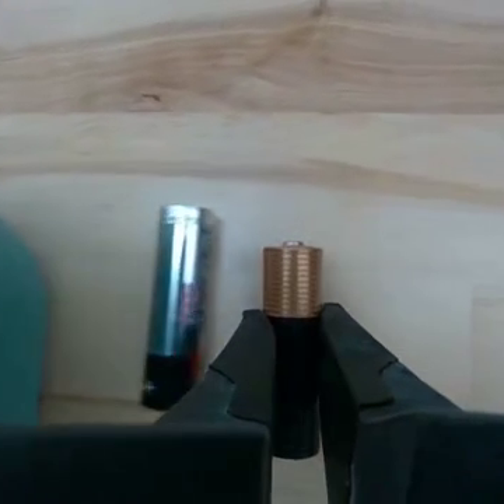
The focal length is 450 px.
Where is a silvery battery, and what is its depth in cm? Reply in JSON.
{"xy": [178, 300], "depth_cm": 11.3}
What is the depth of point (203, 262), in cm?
11.6
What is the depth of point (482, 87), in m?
0.11
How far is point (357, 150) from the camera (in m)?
0.12
